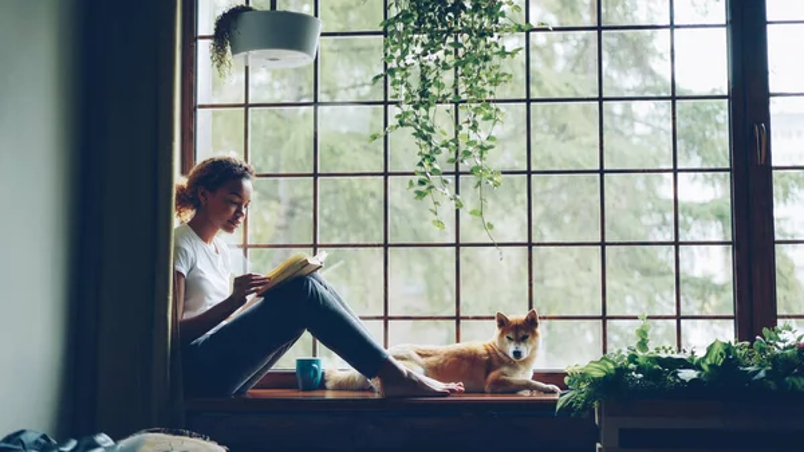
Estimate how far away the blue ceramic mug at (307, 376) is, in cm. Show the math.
Edge pixels: (309, 357), (309, 391)
True size ≈ 10.9 cm
Size in pixels = 391 - 357 = 34 px
Focal length ≈ 920 px
Depth = focal length * true size / size in pixels = 920 * 10.9 / 34 = 294.9 cm
